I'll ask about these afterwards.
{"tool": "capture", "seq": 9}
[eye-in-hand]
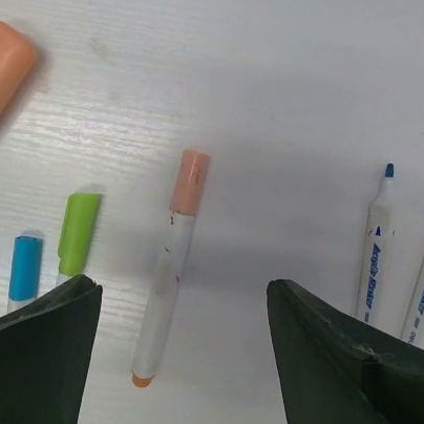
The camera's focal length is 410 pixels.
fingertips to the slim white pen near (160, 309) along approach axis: 1 in
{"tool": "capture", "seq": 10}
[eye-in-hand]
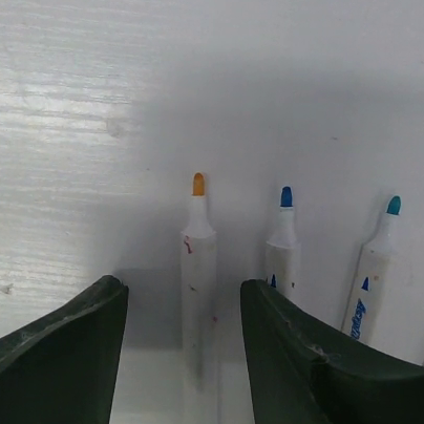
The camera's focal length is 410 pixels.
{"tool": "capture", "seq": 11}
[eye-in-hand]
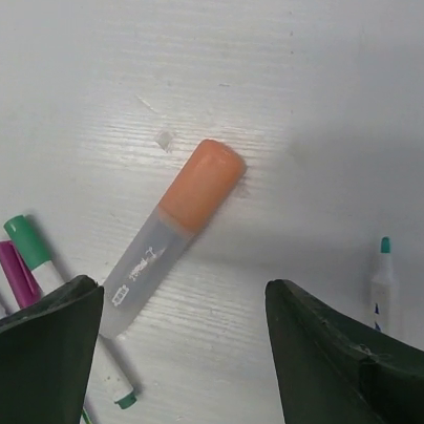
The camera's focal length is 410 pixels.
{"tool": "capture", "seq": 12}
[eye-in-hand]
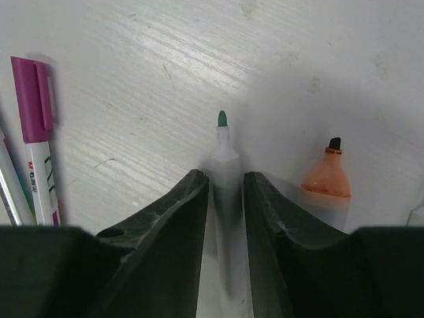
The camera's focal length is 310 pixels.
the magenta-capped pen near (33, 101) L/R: left
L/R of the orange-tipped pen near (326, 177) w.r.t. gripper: right
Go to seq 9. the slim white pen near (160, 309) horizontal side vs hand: left
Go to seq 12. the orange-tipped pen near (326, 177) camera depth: 5 in
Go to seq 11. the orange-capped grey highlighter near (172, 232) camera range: 8 in
